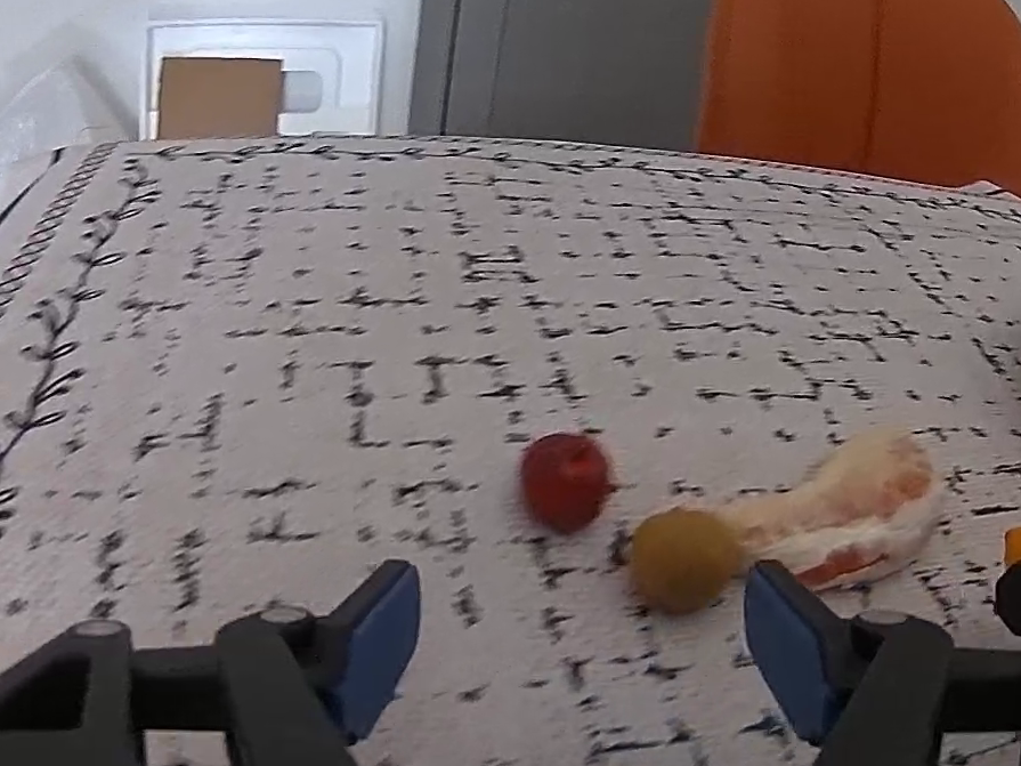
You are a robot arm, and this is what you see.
Query: Is it true that the red fruit at 565,478 is closer to the camera than the orange chair at 869,46?
Result: yes
Query: Were both items moved onto the same ray from the camera without changing their distances, which would be the occluded one, the orange chair at 869,46 or the red fruit at 565,478?
Result: the orange chair
Query: In standard pixel coordinates, does the brown fruit at 685,559 have a larger x-coordinate than the orange chair at 869,46?
Result: no
Query: From the camera's view, which side of the brown fruit at 685,559 faces away from the orange chair at 869,46, right or left, so a sideways reach there won't hit the orange chair at 869,46?
Result: left
